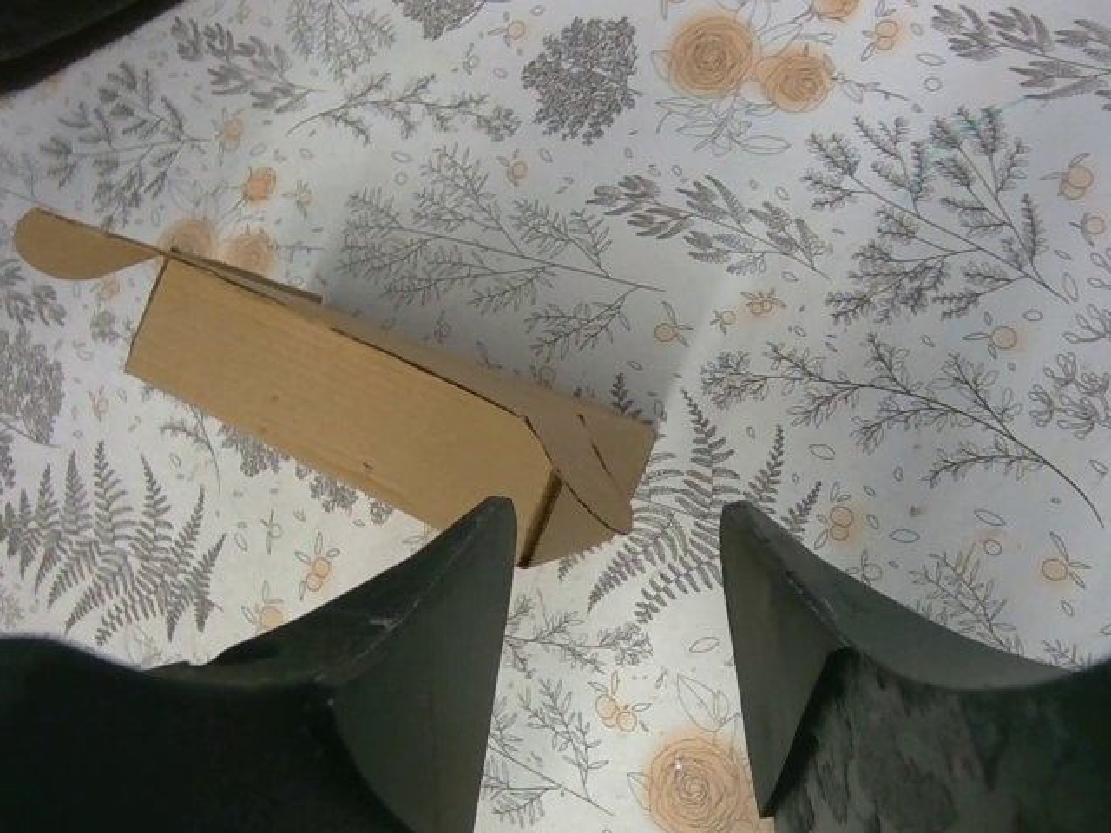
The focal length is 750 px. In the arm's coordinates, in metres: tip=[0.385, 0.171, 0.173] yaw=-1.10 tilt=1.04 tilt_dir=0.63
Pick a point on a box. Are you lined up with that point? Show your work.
Box: at (436, 432)
Where the gripper would land, going straight down: (723, 526)
Offset right in the image ≈ -0.080 m
Offset up in the image ≈ 0.030 m
Image right, in the arm's axes = (cos(yaw), sin(yaw)) = (cos(-1.10), sin(-1.10)) = (0.454, -0.891)
Image up, in the arm's axes = (-sin(yaw), cos(yaw)) = (0.891, 0.454)
Move = offset right × image right + offset up × image up = -0.080 × (0.454, -0.891) + 0.030 × (0.891, 0.454) = (-0.010, 0.085) m
New position = tip + move = (0.385, 0.171) + (-0.010, 0.085) = (0.375, 0.256) m
Length of the move = √((-0.010)² + 0.085²) = 0.086 m
Lined up (within 0.02 m)? 0.086 ≥ 0.02, so no
